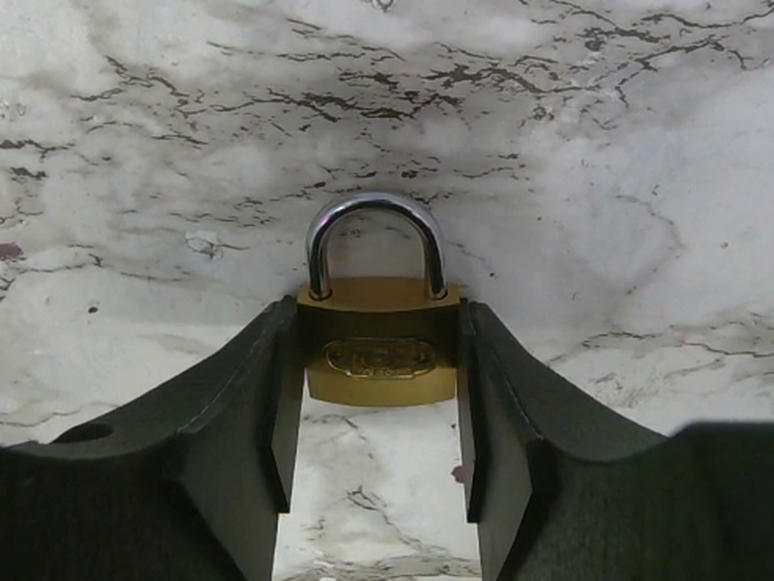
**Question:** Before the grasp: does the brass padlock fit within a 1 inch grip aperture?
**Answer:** No

